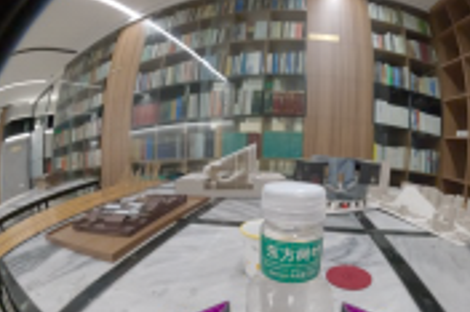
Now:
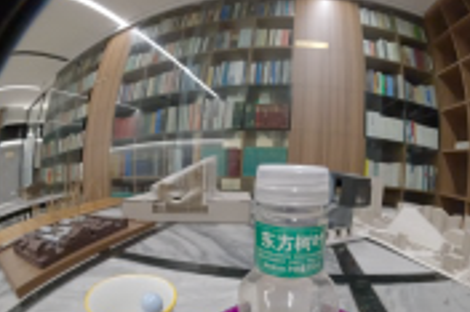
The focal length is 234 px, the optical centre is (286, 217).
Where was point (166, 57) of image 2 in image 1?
[183, 48]
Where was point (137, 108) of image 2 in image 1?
[154, 96]
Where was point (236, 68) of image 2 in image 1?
[253, 58]
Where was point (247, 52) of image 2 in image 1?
[263, 43]
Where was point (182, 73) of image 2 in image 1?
[200, 63]
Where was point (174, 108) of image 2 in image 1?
[195, 95]
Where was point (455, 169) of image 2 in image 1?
[456, 154]
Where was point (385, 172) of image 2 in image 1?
[392, 155]
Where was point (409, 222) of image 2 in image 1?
[410, 198]
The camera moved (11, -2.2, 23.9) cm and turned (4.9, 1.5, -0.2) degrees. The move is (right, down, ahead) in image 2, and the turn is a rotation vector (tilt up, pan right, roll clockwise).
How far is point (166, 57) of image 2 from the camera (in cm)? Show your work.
Match in image 1: (183, 48)
Lens distortion: too large to triangulate
Estimated depth ≈ 202.8 cm
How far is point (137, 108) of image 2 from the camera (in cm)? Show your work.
Match in image 1: (154, 96)
Lens distortion: too large to triangulate
Estimated depth ≈ 217.7 cm
